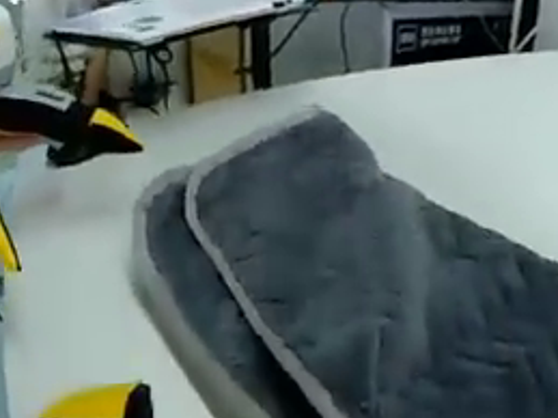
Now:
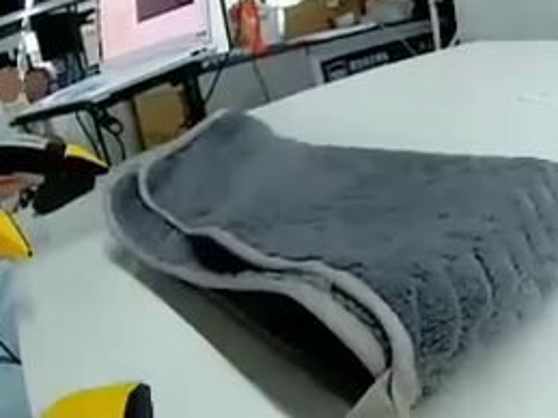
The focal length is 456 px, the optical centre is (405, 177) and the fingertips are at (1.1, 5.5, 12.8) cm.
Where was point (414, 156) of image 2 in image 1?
out of view
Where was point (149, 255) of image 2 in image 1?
[192, 335]
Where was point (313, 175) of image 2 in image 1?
[439, 266]
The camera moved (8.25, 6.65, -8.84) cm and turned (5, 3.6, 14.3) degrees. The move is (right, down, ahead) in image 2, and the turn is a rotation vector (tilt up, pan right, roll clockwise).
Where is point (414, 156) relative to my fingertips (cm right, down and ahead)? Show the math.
In image 1: out of view, so can't triangulate
Depth ≈ 30.8 cm
Right of the camera = (x − centre x) × depth / focal length = (414 − 405) × 30.8 / 456 = 0.6 cm
Down from the camera = (y − centre y) × depth / focal length = (156 − 177) × 30.8 / 456 = -1.4 cm
Offset = (right, down, depth) − fingertips = (0.6, -1.4, 30.8) − (1.1, 5.5, 12.8) = (-0.5, -6.9, 18.0) cm
Between the fingers? no
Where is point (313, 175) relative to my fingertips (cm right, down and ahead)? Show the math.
In image 1: (439, 266)
Lens distortion: small
Without the rotation = (439, 266) rotated by (-5, -3.6, -14.3) degrees = (437, 299)
Shift in x = 437 − 313 = 124 px
Pixels from centre = 437 − 405 = 32 px
Depth = (focal length × move right − pixels from centre × move ahead) / shift = (456 × 8.25 − 32 × (-8.84)) / 124 = (3762 − (-282.88)) / 124 = 4044.88 / 124 = 32.6 cm
Right of the camera = (x − centre x) × depth / focal length = (313 − 405) × 32.6 / 456 = -6.6 cm
Down from the camera = (y − centre y) × depth / focal length = (175 − 177) × 32.6 / 456 = -0.1 cm
Offset = (right, down, depth) − fingertips = (-6.6, -0.1, 32.6) − (1.1, 5.5, 12.8) = (-7.7, -5.6, 19.8) cm
Between the fingers? no
